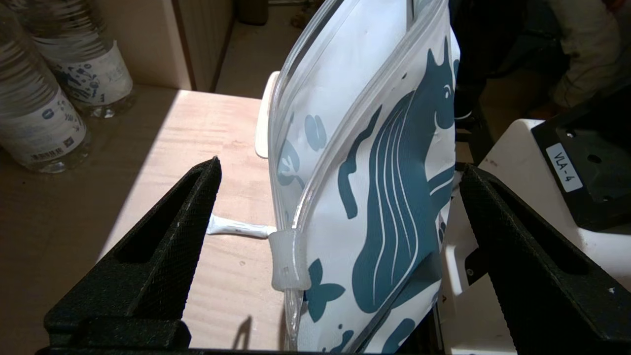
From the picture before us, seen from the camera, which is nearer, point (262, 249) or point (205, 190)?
point (205, 190)

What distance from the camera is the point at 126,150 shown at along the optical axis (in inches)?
14.14

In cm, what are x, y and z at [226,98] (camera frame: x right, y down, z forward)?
(-12.3, -11.4, 42.8)

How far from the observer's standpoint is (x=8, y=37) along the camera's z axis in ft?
0.799

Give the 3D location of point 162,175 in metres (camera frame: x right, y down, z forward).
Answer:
(-0.168, -0.009, 0.346)

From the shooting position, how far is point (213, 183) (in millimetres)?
115

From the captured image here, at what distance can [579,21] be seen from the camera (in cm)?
120.9

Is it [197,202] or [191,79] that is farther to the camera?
[191,79]

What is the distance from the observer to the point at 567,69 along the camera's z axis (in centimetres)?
133.9

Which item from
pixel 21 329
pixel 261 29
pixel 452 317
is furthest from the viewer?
pixel 261 29

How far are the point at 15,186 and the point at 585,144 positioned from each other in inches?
19.76

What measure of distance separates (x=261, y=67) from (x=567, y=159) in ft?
5.342

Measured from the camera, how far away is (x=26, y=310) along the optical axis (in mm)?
256

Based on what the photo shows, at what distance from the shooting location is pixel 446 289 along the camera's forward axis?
0.391 metres

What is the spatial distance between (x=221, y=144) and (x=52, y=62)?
179 mm

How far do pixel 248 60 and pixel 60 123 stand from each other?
4.973 feet

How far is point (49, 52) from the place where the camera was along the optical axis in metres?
0.305
